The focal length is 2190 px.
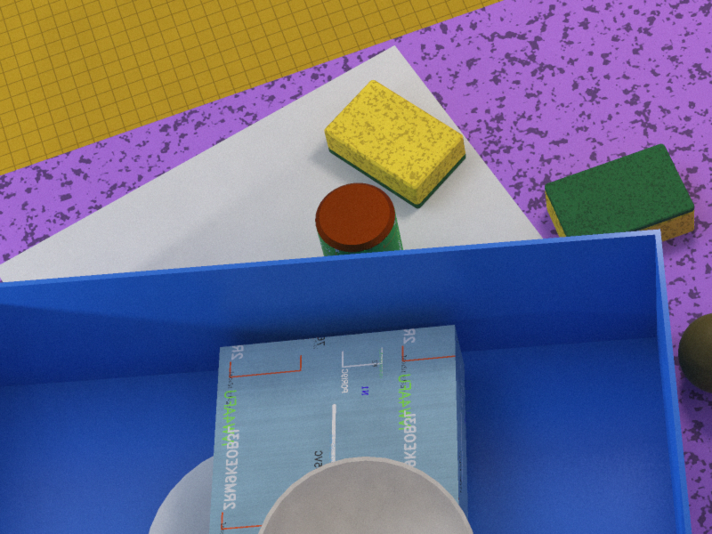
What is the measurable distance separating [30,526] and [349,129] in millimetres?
444

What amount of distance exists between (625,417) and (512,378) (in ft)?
0.330

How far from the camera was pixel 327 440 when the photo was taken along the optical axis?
5.651ft

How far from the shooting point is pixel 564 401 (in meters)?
1.811

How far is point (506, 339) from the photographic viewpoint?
182.9 centimetres

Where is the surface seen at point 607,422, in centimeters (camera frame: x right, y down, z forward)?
(20.6, 12.7, 179.7)

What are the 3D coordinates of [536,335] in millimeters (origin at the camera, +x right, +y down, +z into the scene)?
(150, 57, 1825)

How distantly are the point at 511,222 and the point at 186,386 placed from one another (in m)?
0.316

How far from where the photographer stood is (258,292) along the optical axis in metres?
1.753

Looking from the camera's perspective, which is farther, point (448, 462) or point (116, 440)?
point (116, 440)

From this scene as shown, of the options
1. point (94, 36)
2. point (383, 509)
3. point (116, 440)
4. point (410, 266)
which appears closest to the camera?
point (383, 509)

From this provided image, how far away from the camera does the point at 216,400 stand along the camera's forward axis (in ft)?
6.078

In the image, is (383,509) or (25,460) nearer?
(383,509)

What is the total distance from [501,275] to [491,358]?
0.408 feet

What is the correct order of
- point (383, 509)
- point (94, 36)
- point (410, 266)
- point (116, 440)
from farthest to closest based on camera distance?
point (94, 36), point (116, 440), point (410, 266), point (383, 509)

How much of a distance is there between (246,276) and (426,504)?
0.825 feet

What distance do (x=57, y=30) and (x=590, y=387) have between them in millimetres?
1315

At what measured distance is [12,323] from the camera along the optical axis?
179.0 cm

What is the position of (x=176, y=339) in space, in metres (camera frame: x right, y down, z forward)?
(-0.149, 0.060, 1.819)

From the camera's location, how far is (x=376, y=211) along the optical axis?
1786 millimetres

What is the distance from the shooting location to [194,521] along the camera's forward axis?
1.788m

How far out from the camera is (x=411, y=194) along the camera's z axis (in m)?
1.909
